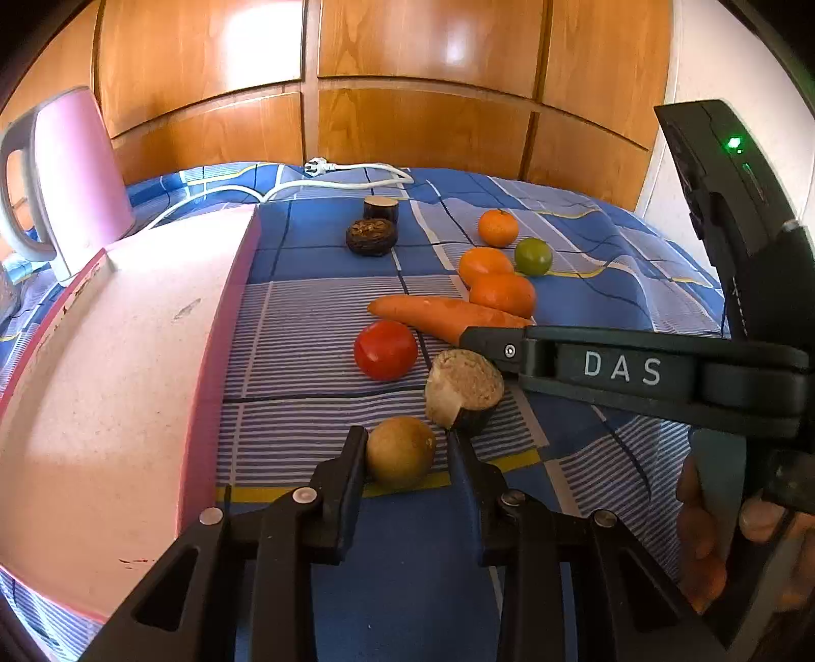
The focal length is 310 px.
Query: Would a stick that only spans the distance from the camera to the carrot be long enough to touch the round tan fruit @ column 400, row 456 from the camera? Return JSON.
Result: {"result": "yes"}
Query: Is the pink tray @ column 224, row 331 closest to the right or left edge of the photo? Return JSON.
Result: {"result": "left"}
